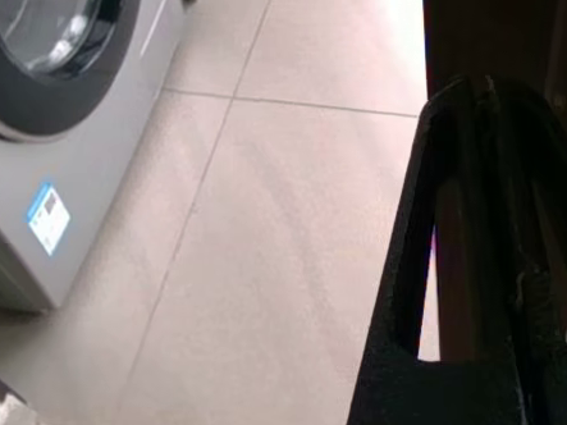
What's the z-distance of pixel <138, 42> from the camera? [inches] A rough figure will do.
~54 in.
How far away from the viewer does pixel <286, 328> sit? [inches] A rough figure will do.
~50 in.
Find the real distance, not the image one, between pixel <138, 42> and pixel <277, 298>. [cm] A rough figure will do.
~47 cm.
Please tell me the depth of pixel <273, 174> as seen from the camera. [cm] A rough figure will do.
~140 cm.
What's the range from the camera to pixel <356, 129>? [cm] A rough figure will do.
~142 cm.
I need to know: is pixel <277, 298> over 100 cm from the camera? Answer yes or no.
Yes.
